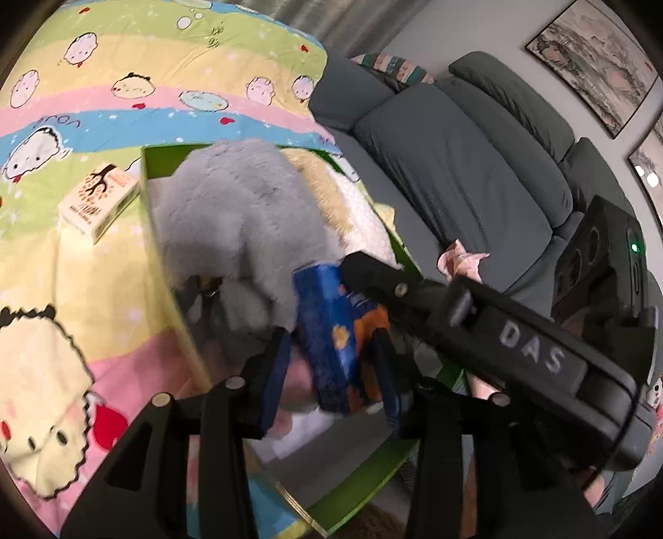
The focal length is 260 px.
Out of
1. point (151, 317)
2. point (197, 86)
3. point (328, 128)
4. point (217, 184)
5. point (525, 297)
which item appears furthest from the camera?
point (328, 128)

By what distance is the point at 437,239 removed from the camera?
0.650 metres

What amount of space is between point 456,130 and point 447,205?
0.894ft

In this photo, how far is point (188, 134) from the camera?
0.914ft

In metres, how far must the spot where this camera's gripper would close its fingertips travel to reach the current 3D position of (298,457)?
0.104

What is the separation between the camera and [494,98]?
0.626 meters

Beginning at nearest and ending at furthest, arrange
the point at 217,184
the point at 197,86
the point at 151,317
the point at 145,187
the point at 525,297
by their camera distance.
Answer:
the point at 217,184 → the point at 145,187 → the point at 151,317 → the point at 197,86 → the point at 525,297

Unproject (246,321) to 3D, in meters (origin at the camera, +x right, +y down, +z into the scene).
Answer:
(-0.043, 0.024, 0.120)

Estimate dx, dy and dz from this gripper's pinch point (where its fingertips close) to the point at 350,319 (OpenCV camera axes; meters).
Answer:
(0.008, -0.014, -0.019)

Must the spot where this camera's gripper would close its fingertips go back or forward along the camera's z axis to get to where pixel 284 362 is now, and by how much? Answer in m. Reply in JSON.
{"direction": "back", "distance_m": 0.031}

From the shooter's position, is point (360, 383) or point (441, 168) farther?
point (441, 168)

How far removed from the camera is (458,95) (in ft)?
2.190

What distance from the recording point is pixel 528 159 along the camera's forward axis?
595 millimetres

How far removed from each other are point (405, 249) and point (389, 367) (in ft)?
0.545

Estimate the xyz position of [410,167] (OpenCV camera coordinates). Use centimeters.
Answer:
(21.7, -29.2, 64.8)

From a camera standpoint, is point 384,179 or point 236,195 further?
point 384,179

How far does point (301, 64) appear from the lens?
481 millimetres

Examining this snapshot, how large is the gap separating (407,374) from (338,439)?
13.4 cm

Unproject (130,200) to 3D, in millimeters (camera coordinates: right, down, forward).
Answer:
(-194, -69, 181)

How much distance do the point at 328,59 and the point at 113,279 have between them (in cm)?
76.0

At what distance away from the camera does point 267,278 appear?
0.343 feet

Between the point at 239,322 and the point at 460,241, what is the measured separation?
2.046 ft

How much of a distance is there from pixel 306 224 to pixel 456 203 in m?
0.628

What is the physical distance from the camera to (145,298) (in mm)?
155

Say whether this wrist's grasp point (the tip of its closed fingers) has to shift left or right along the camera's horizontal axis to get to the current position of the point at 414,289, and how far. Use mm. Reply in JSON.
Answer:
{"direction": "right", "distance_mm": 32}

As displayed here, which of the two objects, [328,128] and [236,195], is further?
[328,128]

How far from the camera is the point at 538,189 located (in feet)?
1.940
